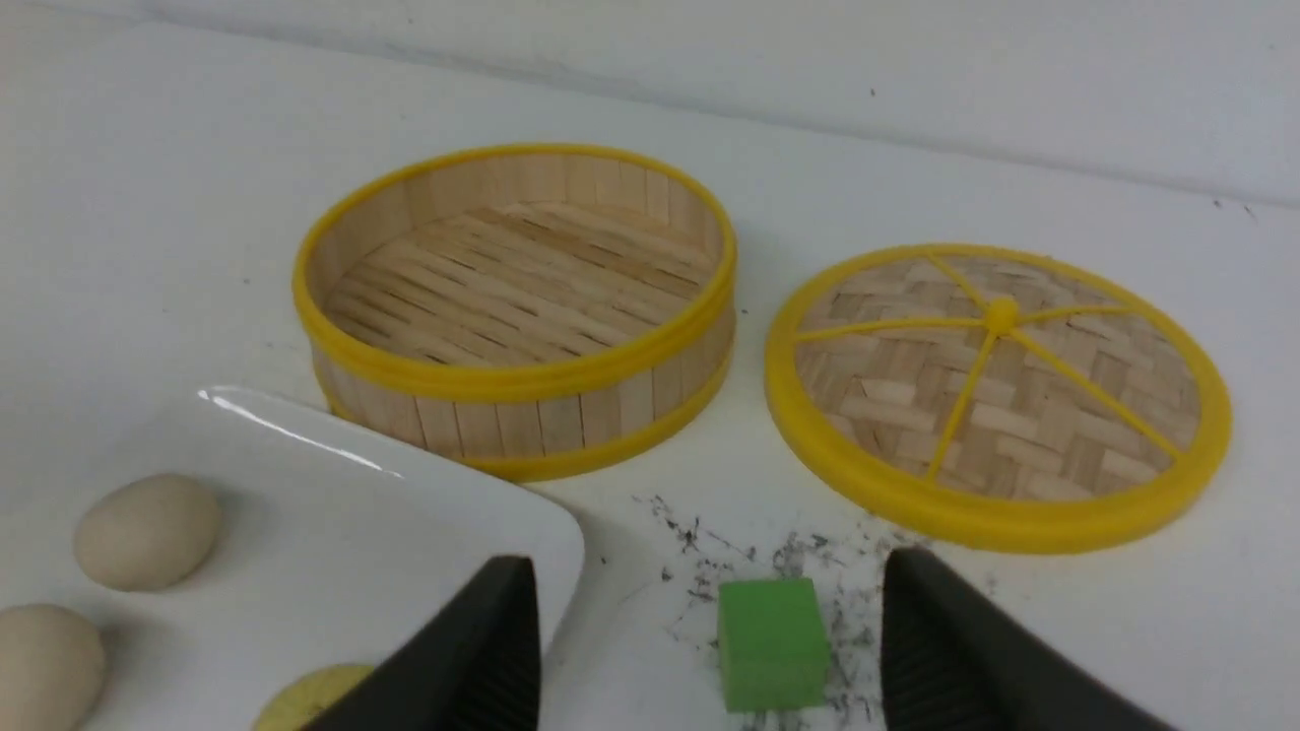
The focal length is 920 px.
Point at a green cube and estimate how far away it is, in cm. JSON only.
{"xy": [774, 646], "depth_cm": 32.6}
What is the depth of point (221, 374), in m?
0.502
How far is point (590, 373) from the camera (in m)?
0.406
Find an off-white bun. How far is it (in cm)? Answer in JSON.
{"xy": [146, 531], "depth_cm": 36.8}
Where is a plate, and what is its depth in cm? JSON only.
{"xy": [368, 524], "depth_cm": 41.3}
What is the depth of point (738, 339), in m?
0.529
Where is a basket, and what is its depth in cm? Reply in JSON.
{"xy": [516, 275], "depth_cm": 53.0}
